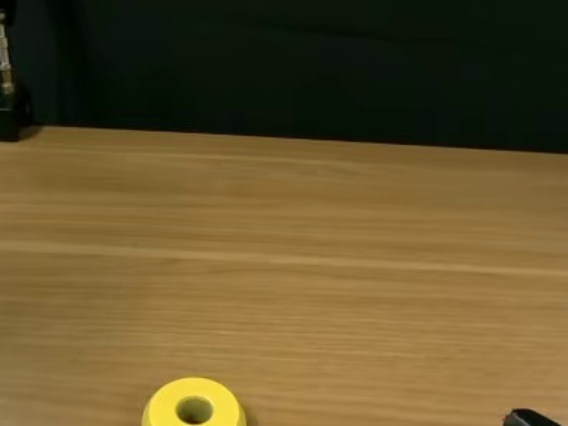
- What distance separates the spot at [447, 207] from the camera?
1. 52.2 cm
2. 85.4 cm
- 1
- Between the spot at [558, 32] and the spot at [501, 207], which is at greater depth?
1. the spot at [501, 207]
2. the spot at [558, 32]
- 2
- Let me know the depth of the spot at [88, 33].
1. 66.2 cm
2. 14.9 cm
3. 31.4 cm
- 1
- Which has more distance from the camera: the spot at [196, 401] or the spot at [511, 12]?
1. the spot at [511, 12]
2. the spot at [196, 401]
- 1
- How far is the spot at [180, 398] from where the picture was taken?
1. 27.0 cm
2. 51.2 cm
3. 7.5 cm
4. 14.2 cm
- 1
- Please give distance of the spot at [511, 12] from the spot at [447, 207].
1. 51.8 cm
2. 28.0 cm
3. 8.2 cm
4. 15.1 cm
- 2
